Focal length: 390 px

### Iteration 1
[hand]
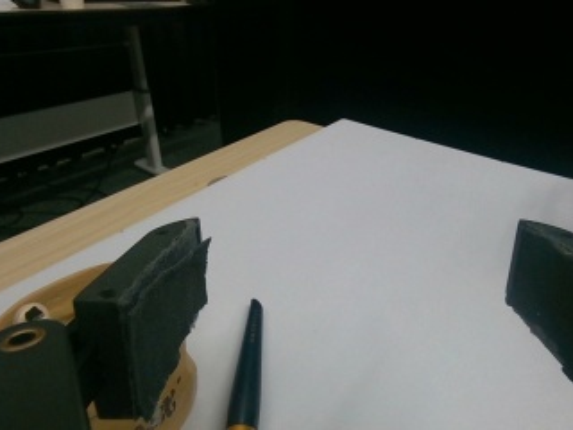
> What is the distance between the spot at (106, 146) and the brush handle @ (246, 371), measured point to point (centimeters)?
Roughly 216.6 cm
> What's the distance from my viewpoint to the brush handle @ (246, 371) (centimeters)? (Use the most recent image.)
Roughly 22.4 cm

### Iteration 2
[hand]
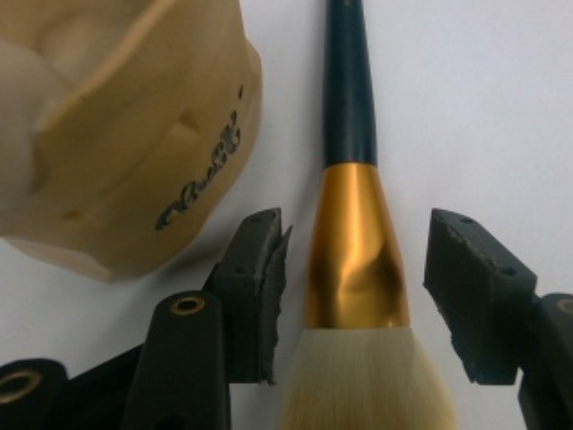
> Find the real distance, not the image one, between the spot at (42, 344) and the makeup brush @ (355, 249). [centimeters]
Roughly 10.4 cm

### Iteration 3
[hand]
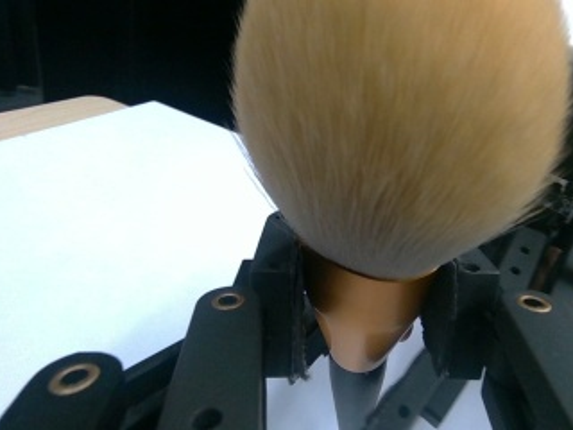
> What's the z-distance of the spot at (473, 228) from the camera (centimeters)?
Roughly 6.1 cm
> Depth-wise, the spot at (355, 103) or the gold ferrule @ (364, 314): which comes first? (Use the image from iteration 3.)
The spot at (355, 103)

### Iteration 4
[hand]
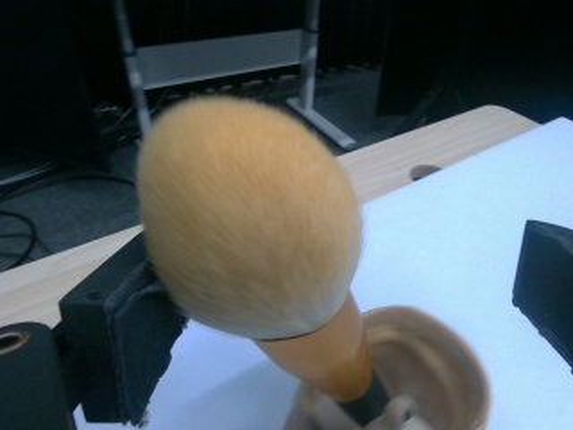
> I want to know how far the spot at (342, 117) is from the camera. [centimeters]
Roughly 190.2 cm
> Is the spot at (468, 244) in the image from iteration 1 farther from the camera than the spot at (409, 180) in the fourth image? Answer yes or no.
No
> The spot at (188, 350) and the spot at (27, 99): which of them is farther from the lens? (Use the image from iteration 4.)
The spot at (27, 99)
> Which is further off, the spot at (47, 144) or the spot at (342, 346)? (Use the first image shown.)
The spot at (47, 144)
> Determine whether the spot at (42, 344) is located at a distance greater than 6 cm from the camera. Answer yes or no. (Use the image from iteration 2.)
Yes
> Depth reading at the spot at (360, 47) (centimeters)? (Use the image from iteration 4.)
Roughly 226.0 cm
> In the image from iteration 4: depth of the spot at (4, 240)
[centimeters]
Roughly 128.3 cm
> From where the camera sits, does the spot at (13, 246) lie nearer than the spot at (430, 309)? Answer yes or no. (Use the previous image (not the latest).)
No
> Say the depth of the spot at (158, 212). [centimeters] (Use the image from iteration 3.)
Roughly 36.0 cm
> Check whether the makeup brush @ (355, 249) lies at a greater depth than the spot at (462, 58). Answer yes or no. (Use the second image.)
No
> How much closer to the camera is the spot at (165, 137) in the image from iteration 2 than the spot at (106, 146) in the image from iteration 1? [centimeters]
205.7 cm
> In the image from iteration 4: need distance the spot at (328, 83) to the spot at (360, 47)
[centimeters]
Roughly 32.1 cm
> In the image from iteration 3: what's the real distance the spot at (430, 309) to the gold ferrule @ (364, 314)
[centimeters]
Roughly 1.6 cm
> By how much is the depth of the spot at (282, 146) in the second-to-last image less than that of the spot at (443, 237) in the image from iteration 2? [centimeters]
2.5 cm
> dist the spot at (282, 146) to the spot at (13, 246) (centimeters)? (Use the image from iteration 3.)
Roughly 30.0 cm
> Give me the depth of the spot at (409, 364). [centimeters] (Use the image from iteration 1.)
Roughly 24.3 cm
